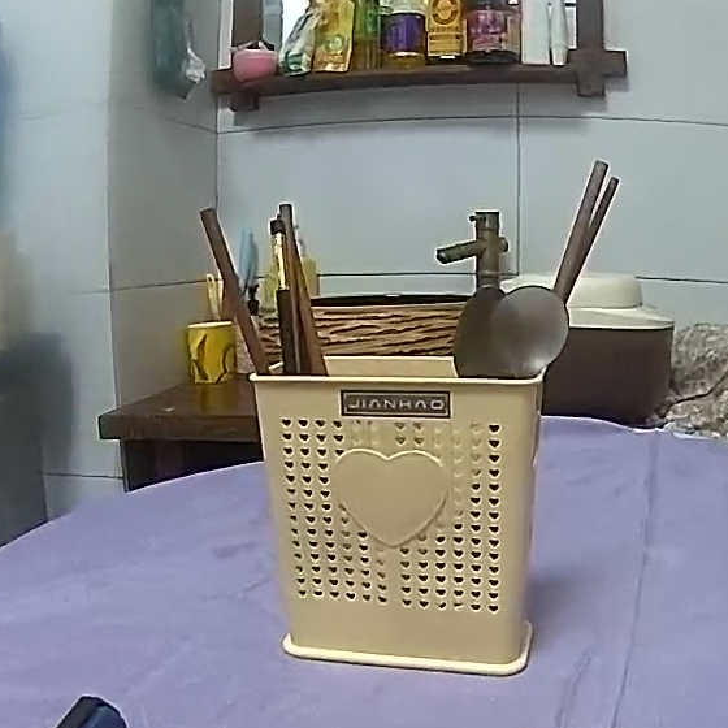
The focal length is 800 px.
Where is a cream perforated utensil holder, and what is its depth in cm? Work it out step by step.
Pixel: (398, 471)
Endpoints: (270, 507), (530, 518)
Span in the image = √((530 - 270)² + (518 - 507)²) = 260 px
Real span ≈ 13.1 cm
Depth = focal length · real span / span in the image = 800 · 13.1 / 260 = 40.3 cm
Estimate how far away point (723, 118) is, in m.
1.302
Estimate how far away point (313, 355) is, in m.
0.434
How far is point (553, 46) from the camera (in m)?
1.249
